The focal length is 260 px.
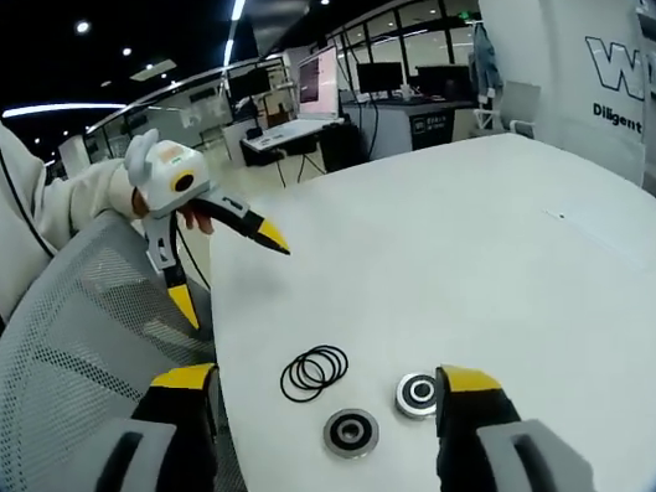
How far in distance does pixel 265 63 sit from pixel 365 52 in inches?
82.96

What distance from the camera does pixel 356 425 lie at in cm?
16.1

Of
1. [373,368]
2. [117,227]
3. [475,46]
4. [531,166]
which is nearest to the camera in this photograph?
[373,368]

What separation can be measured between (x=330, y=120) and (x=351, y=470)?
76.6 cm

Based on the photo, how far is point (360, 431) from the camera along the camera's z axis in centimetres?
15.6

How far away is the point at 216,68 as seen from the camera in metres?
4.327

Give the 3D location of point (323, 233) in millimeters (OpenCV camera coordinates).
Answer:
(-8, -20, 428)

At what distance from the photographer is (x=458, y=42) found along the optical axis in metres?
2.376

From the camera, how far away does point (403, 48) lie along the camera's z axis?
3224 millimetres

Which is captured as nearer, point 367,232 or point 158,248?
point 158,248

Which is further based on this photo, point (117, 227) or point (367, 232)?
point (367, 232)

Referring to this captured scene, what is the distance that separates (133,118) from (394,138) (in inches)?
223.57

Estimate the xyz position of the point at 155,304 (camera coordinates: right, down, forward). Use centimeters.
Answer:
(-20.4, 7.0, 25.8)

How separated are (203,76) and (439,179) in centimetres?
591.1

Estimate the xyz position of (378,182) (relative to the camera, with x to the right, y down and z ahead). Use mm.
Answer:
(113, -139, 561)

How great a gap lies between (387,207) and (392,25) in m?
4.577

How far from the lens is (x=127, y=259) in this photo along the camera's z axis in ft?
0.807

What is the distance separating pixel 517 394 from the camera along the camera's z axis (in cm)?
15.8

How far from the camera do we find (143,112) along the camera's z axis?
4.203 meters

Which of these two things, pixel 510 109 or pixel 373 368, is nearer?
pixel 373 368

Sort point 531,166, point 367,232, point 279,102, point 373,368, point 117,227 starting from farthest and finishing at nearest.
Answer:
1. point 279,102
2. point 531,166
3. point 367,232
4. point 117,227
5. point 373,368

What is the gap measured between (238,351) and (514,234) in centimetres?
41.4

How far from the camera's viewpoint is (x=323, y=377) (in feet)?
0.720
